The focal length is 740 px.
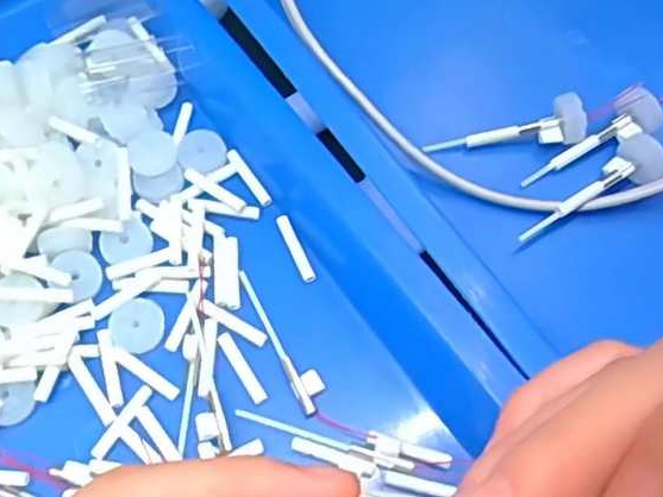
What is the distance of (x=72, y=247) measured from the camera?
0.290 meters

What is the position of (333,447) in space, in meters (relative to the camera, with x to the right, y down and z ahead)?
(0.001, 0.071, 0.263)

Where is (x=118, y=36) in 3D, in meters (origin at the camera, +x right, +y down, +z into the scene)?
(-0.095, -0.094, 0.324)

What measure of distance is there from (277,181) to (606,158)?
0.137 meters

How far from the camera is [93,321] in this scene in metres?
0.284

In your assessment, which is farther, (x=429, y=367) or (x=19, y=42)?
(x=19, y=42)

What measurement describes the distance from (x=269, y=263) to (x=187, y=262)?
0.033m

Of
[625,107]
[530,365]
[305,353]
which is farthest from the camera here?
[625,107]

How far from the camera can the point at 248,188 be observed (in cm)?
31.3

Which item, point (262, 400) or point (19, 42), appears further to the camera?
point (19, 42)

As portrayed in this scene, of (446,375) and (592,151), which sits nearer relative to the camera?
(446,375)

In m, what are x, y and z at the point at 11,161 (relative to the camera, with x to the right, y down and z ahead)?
(-0.125, -0.034, 0.283)

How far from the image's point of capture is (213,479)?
12.7 centimetres

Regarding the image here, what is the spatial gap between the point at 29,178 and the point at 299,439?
0.146 metres

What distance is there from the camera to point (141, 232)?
0.982ft

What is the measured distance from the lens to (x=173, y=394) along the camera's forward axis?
0.272m

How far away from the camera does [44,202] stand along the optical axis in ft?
0.939

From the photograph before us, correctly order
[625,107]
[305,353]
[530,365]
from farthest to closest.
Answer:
[625,107] → [305,353] → [530,365]

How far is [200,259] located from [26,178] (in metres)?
0.076

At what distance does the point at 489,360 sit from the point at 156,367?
12.2 cm

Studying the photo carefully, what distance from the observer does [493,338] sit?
254 millimetres

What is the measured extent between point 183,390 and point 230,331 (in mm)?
28

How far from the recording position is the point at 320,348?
0.934 ft
